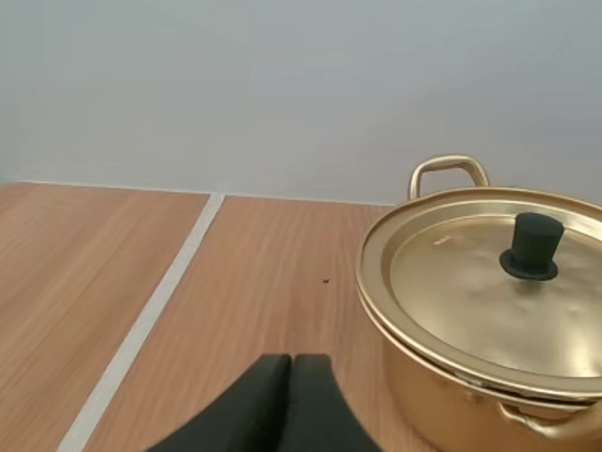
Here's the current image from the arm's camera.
Prompt: Would you say the spot at 553,442 lies more than 30 cm from where the camera is? True or false?
Response: False.

Prompt: Depth reading at the spot at 526,159, in cm?
Response: About 45.2 cm.

Prompt: Range to the spot at 11,427, in cm?
Response: About 29.3 cm.

Prompt: The spot at 389,388 is less than 15 cm from camera, true? True or false?
Response: False.

Prompt: What is the distance between the camera and the spot at 589,253, in cm?
Response: About 28.8 cm.

Prompt: Give me the depth of the spot at 119,69. Answer in cm.
Response: About 47.0 cm.

Prompt: What's the distance from my viewpoint to the spot at 231,171, in cm?
Response: About 50.0 cm.

